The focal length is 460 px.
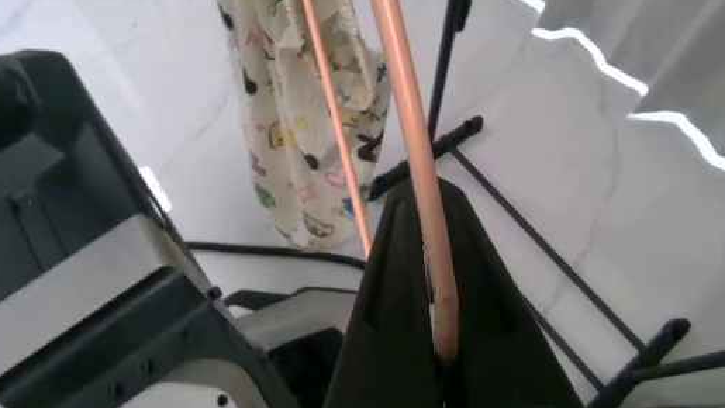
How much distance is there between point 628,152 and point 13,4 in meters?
1.944

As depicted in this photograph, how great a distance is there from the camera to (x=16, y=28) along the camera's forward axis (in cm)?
143.3

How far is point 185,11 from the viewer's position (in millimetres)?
1480

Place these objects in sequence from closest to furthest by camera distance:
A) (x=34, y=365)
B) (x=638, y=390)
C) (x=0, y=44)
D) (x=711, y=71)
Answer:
(x=34, y=365)
(x=638, y=390)
(x=711, y=71)
(x=0, y=44)

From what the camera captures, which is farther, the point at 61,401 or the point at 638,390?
the point at 638,390

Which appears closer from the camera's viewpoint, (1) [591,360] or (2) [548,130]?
(1) [591,360]

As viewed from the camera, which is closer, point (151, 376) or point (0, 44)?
point (151, 376)

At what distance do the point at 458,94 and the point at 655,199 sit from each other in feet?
2.019

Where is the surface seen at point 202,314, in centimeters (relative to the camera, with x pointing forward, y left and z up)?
(33.7, 11.7, -8.1)

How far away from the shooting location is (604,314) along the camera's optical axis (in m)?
1.041

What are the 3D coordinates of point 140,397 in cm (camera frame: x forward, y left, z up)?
(30.6, 14.7, -12.8)

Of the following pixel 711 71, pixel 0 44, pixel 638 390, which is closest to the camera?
pixel 638 390

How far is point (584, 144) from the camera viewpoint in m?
1.262

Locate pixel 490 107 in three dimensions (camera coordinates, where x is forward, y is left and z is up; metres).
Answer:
(1.325, -0.379, 0.285)

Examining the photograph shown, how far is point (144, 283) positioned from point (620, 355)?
1043 millimetres

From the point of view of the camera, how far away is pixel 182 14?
1.473 metres

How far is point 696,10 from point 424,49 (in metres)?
0.722

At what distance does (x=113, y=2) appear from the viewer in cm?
149.3

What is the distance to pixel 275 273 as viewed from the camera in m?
1.096

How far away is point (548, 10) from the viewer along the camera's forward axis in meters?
1.387

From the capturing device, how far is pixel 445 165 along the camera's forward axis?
4.028 ft

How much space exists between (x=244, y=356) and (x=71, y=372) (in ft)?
0.380

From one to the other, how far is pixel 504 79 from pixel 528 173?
333 millimetres
